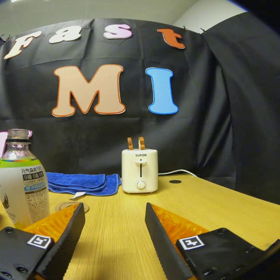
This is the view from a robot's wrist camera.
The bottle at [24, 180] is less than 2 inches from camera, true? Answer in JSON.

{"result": false}

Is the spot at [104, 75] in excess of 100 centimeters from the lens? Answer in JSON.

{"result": false}

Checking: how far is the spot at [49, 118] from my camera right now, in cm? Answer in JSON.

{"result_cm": 64.8}

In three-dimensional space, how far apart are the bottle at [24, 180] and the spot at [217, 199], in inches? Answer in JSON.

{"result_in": 19.7}

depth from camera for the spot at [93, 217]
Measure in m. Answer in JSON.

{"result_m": 0.281}

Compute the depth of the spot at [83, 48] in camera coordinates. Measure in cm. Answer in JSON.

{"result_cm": 69.6}

